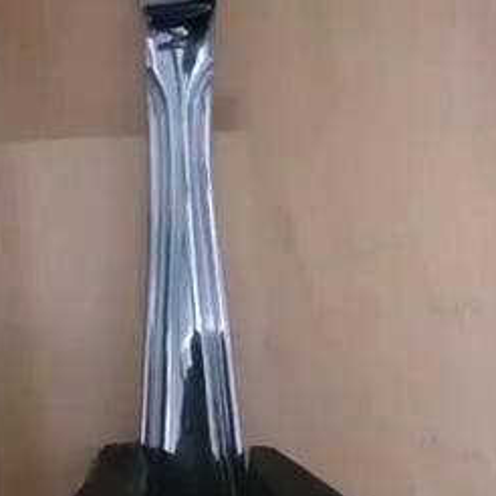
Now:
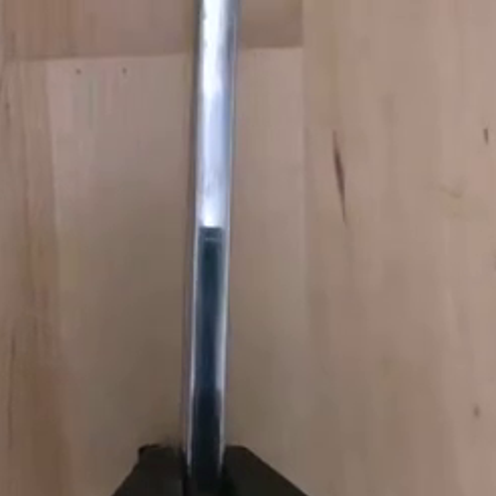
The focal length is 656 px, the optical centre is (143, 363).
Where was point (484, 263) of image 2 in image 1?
[421, 304]
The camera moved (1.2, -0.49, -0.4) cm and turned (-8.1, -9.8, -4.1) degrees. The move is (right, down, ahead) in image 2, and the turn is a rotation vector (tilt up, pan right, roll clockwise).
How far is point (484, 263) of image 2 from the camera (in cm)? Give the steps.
Match in image 1: (421, 304)
Lens distortion: small
Corrected for the turn = (421, 304) rotated by (8.1, 9.8, 4.1) degrees = (581, 225)
Shift in x = 581 − 484 = 97 px
Pixels from centre = 581 − 143 = 438 px
Depth = (focal length × move right − pixels from centre × move ahead) ÷ shift = (656 × 1.2 − 438 × (-0.4)) ÷ 97 = (787.2 − (-175.2)) ÷ 97 = 962.4 ÷ 97 = 9.9 cm
